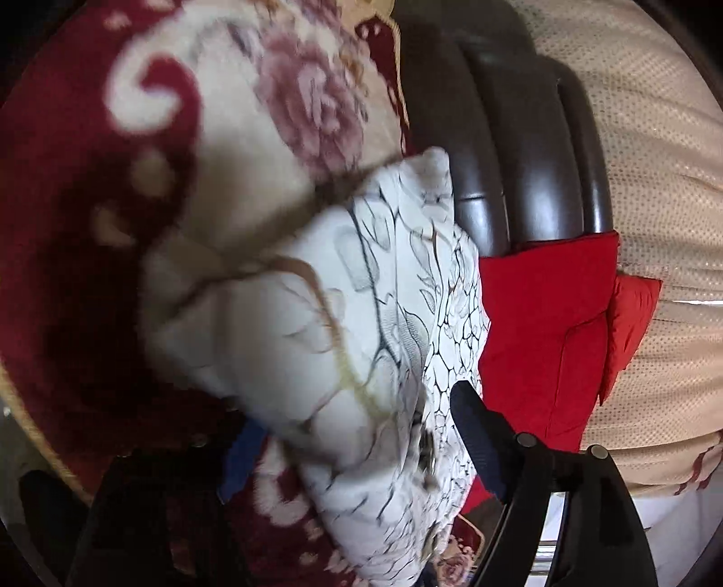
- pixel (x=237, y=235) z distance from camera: 4.2 in
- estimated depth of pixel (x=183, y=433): 3.3 in
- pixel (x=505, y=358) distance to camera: 21.3 in
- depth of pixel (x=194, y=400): 3.6 in
